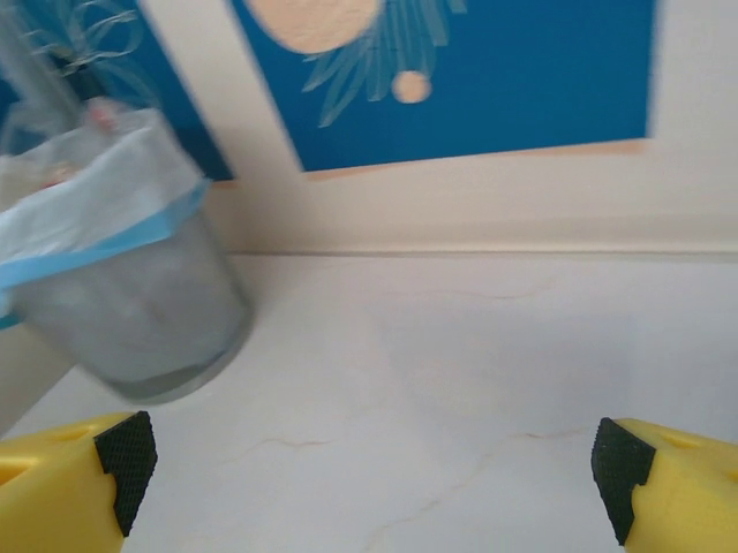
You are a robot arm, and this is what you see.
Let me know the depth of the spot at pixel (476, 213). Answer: The spot at pixel (476, 213) appears at a camera distance of 57.0 cm.
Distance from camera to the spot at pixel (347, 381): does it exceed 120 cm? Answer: No.
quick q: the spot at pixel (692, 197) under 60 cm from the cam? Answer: Yes.
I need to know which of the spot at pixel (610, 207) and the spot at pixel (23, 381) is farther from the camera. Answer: Given the spot at pixel (610, 207) and the spot at pixel (23, 381), the farther one from the lens is the spot at pixel (23, 381).
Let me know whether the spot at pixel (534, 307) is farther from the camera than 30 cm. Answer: Yes.
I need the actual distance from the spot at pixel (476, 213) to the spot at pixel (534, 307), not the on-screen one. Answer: The spot at pixel (476, 213) and the spot at pixel (534, 307) sit about 14.6 cm from each other.
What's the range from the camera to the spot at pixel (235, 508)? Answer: The spot at pixel (235, 508) is at a depth of 41.4 cm.
